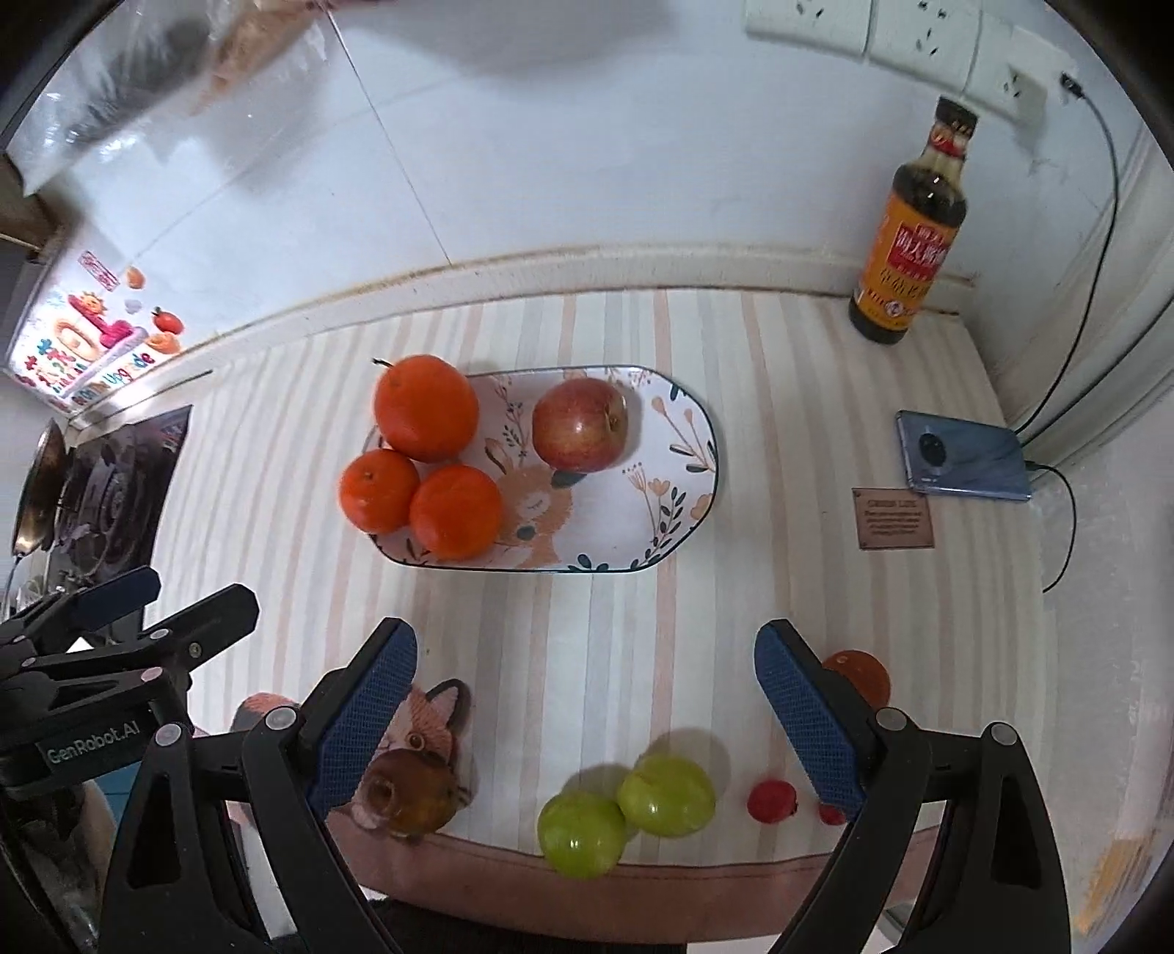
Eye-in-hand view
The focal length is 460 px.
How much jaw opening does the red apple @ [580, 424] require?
The breadth of the red apple @ [580, 424] is about 6.5 cm.
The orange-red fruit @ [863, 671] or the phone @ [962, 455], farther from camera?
Of the orange-red fruit @ [863, 671] and the phone @ [962, 455], the one sitting further away is the phone.
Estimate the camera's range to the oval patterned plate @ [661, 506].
The camera is separated from the oval patterned plate @ [661, 506] by 31.6 cm.
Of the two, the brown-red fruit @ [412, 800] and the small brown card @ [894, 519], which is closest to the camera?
Looking at the brown-red fruit @ [412, 800] and the small brown card @ [894, 519], what sits nearer the lens is the brown-red fruit.
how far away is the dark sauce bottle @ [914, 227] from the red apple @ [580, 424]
Measured in 3D, the distance from the red apple @ [580, 424] to the dark sauce bottle @ [914, 227] is 29.9 cm.
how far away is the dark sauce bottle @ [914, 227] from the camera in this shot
The dark sauce bottle @ [914, 227] lies at roughly 22.6 cm from the camera.
